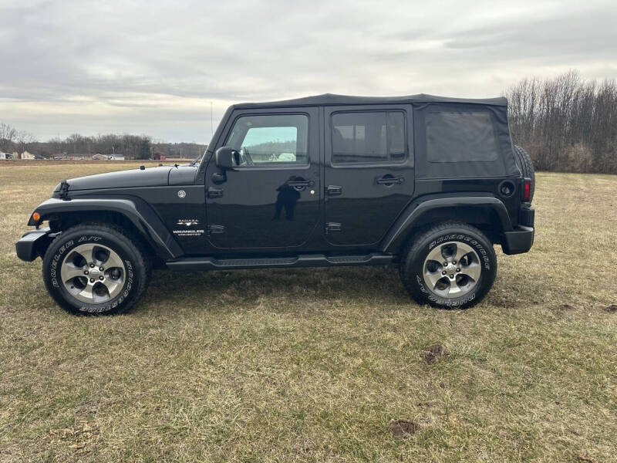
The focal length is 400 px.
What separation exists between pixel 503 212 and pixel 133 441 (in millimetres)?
3404

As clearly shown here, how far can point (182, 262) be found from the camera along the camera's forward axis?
3756 millimetres

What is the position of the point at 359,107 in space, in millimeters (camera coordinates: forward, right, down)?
(3754, 469, -1149)

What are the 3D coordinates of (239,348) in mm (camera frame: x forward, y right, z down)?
(3076, -525, 889)

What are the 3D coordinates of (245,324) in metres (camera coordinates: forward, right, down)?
(3.48, -0.54, 0.80)

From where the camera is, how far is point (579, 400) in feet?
8.04

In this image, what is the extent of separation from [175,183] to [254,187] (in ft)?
2.37

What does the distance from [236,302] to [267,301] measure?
0.31 meters

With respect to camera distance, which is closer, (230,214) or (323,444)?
(323,444)

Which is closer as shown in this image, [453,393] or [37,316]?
[453,393]

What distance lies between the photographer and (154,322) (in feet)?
11.7

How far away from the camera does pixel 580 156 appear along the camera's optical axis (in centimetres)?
4078

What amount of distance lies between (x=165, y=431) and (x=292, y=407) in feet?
2.33

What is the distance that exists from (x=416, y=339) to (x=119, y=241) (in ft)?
8.74

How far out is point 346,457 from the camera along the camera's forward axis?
6.57ft

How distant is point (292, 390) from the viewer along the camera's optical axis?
2541mm

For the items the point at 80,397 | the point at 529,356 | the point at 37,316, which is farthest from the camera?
the point at 37,316

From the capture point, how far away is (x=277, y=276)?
4.84 meters

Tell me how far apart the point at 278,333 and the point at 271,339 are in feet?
0.36

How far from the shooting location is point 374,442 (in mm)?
2105

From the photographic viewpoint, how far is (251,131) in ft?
12.3

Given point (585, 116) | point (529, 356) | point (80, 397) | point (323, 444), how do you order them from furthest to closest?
point (585, 116) > point (529, 356) > point (80, 397) > point (323, 444)

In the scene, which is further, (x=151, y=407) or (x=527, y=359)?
(x=527, y=359)
